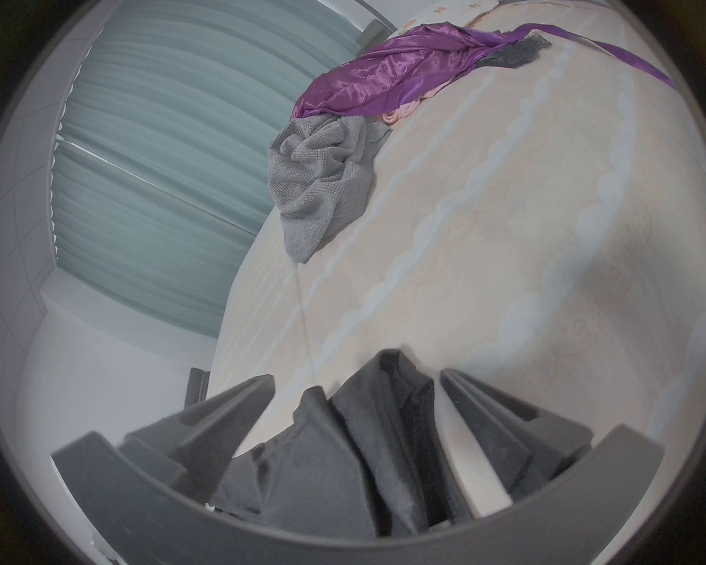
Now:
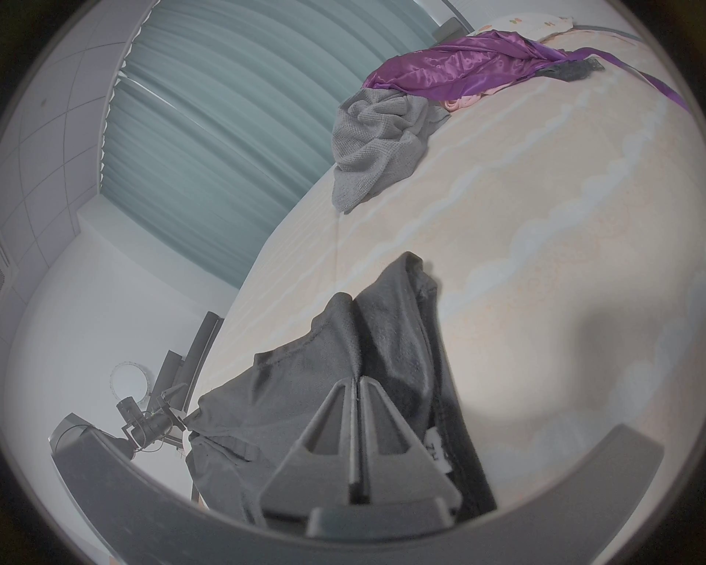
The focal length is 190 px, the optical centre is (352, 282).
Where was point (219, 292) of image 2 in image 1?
[197, 346]
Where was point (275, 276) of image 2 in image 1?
[248, 335]
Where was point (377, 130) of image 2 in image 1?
[316, 168]
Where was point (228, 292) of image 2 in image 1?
[207, 343]
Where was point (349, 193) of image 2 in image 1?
[301, 242]
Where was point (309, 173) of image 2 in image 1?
[261, 205]
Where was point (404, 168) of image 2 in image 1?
[355, 208]
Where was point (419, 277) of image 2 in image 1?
[405, 377]
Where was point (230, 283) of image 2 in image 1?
[206, 334]
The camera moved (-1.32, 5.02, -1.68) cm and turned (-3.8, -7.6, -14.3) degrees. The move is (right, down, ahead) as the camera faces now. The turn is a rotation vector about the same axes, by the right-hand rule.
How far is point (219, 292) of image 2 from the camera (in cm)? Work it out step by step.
In image 1: (197, 346)
Lens distortion: too large to triangulate
Depth ≈ 219.9 cm
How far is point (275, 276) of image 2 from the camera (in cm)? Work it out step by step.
In image 1: (248, 335)
Lens distortion: too large to triangulate
Depth ≈ 42.4 cm
